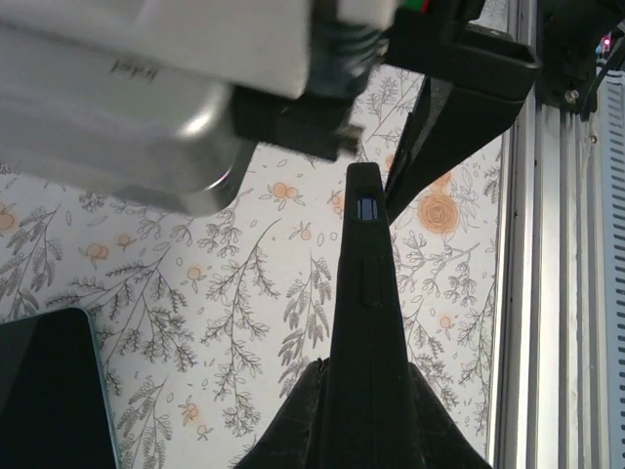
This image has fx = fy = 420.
Give me the range from the camera to the surface at 138,246.
1: 32.0 cm 2: 22.8 cm
1: 32.0 cm

Give me the range from the camera to the surface at 457,99.
1: 4.9 cm 2: 10.6 cm
2: 10.6 cm

Give me the range from the camera to the surface at 41,418.
1: 7.7 cm 2: 52.3 cm 3: 27.6 cm 4: 14.5 cm
3: 27.6 cm

Give me the range from the camera to the surface at 362,100.
1: 19.8 cm 2: 74.9 cm 3: 38.6 cm 4: 10.2 cm
3: 38.6 cm

Give me the range from the camera to the surface at 135,223.
1: 32.4 cm 2: 109.6 cm 3: 59.6 cm
1: 32.4 cm

Give me the range from the camera to the surface at 564,292.
1: 74.6 cm 2: 151.4 cm 3: 36.7 cm
3: 36.7 cm

